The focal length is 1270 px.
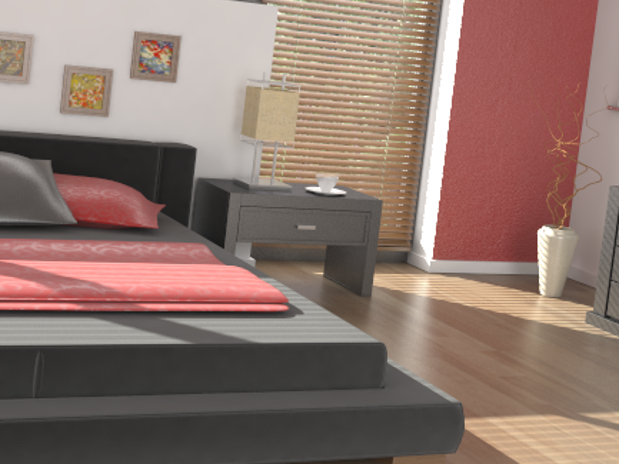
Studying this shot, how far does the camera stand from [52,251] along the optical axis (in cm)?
401

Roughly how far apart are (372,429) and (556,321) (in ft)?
7.64

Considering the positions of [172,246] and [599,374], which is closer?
[172,246]

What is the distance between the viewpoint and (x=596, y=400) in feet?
14.0

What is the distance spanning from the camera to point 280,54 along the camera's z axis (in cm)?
591

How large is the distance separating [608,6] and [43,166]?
3.06 meters

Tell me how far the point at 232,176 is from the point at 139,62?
26.0 inches

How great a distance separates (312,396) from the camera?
3.31m

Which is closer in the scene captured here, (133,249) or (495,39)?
(133,249)

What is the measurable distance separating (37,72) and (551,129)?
2.62 m

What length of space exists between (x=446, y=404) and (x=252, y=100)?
2.32 metres

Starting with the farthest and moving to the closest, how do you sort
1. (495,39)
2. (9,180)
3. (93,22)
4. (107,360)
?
(495,39), (93,22), (9,180), (107,360)

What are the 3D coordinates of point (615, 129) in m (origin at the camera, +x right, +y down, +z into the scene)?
(1.52, -0.51, 6.22)

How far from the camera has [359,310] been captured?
5.23m

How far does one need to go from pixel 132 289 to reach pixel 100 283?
87mm

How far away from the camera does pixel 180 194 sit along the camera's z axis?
17.6ft

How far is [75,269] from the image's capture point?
369 cm

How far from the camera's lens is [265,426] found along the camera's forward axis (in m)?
3.15

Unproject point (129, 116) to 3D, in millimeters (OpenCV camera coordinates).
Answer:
(-758, -491, 5394)

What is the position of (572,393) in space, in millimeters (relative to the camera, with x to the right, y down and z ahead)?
(893, 547, 4313)

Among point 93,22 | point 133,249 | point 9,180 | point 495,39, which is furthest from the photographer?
point 495,39

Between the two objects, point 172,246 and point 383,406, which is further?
point 172,246

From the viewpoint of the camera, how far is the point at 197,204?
18.1 feet
